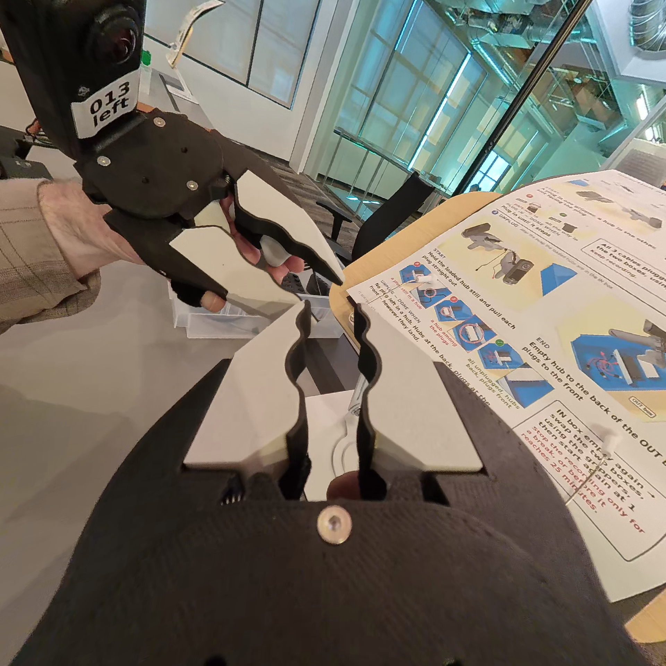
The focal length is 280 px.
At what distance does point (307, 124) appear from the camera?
451.8 centimetres

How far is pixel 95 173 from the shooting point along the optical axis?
5.69 inches

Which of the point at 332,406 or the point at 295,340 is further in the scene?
the point at 332,406

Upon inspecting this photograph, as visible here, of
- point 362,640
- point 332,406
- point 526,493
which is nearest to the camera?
point 362,640

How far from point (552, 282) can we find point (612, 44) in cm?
393.8

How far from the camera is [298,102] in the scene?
4.412 meters

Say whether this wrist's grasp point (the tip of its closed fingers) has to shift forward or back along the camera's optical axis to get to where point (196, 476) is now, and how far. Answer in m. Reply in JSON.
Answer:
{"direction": "back", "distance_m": 0.092}

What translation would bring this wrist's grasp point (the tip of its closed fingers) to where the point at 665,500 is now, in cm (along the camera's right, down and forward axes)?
(20.2, 11.7, 1.8)

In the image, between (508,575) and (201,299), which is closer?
(508,575)

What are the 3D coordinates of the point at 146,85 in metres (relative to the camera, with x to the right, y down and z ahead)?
(-0.927, -1.233, 1.391)

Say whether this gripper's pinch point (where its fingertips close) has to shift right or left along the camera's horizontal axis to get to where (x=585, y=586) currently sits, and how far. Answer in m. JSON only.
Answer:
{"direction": "right", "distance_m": 0.041}

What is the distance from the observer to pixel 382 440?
6.9 centimetres

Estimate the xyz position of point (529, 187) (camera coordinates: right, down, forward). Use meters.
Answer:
(0.223, -0.166, 0.318)

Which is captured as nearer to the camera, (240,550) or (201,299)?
(240,550)

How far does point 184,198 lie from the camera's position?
157 millimetres

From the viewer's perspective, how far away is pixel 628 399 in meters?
0.200

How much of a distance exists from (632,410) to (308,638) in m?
0.267

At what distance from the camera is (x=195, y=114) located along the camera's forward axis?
5.007ft

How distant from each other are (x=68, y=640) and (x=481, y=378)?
0.246m

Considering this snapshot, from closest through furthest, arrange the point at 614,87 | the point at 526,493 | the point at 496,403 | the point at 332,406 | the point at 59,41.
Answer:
1. the point at 526,493
2. the point at 59,41
3. the point at 496,403
4. the point at 332,406
5. the point at 614,87

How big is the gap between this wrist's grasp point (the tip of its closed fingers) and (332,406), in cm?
28.1

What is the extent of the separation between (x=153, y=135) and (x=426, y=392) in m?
0.198

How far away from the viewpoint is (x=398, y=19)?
4.222 m

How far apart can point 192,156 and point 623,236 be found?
373mm

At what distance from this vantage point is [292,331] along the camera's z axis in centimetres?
10.8

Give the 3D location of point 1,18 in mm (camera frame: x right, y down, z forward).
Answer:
(-111, -106, 94)

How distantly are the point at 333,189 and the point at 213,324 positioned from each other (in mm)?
5090
